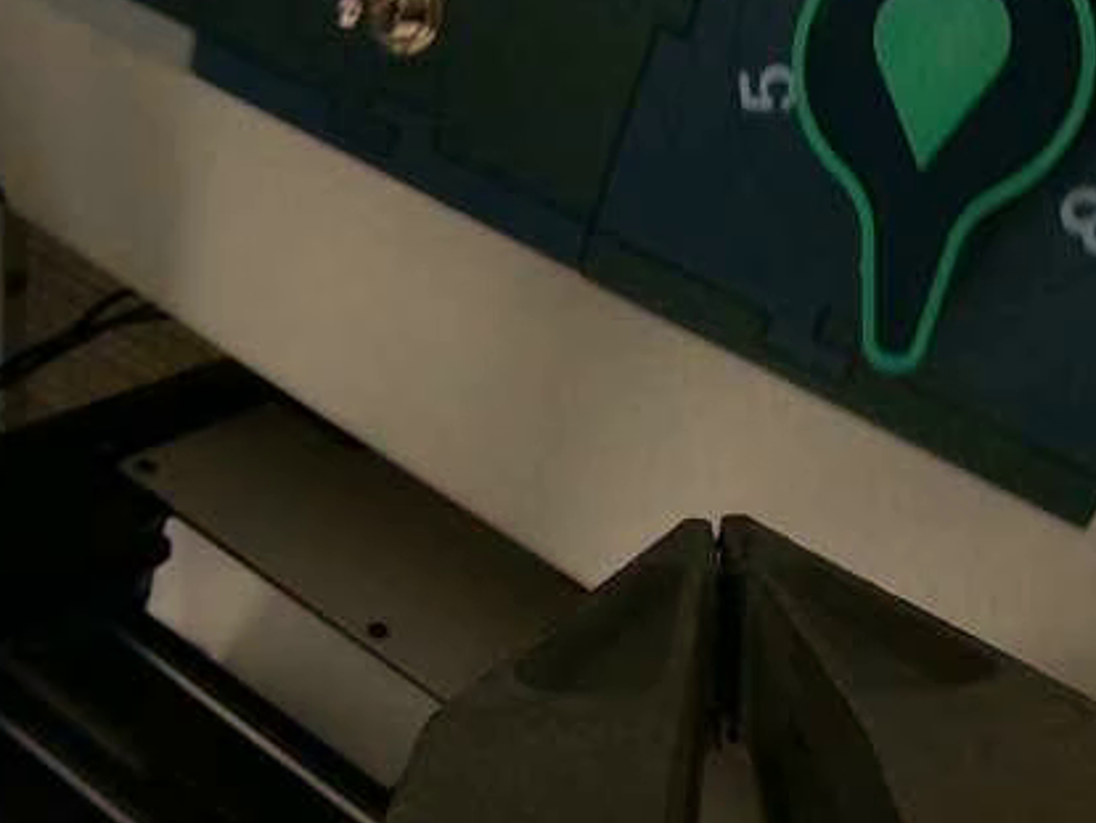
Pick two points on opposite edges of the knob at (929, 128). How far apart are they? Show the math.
True size ≈ 3.9 cm
Edge pixels: (797, 36), (1021, 192)
Apparent size = √((1021 − 797)² + (192 − 36)²) = 273 px
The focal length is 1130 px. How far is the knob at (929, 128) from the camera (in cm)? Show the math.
Depth = focal length × true size ÷ apparent size = 1130 × 3.9 ÷ 273 = 16.1 cm
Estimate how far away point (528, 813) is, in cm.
7.2
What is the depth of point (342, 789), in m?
0.374
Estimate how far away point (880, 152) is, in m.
0.161
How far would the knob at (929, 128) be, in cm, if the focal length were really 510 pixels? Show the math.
Depth = focal length × true size ÷ apparent size = 510 × 3.9 ÷ 273 = 7.3 cm
